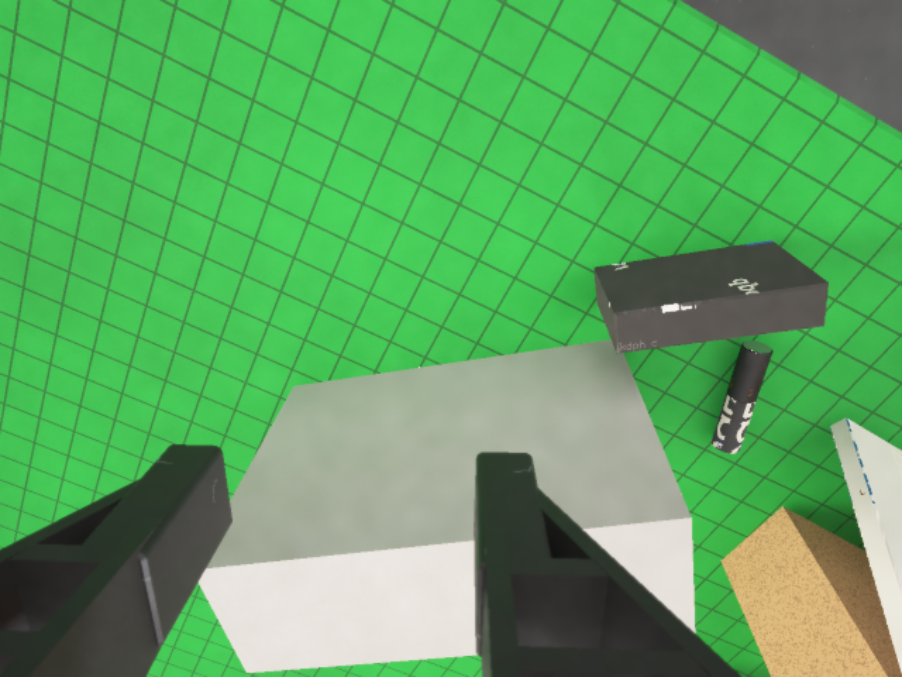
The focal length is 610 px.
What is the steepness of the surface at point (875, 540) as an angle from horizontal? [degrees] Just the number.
90
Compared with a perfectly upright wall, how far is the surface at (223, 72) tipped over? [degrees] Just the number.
90
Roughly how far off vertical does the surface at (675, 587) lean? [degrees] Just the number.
90
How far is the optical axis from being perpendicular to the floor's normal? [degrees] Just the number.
63
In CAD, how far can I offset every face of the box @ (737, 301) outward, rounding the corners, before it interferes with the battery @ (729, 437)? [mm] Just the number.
23
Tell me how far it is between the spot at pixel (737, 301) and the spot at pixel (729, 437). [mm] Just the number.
78
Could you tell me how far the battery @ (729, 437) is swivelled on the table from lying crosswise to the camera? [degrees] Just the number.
87
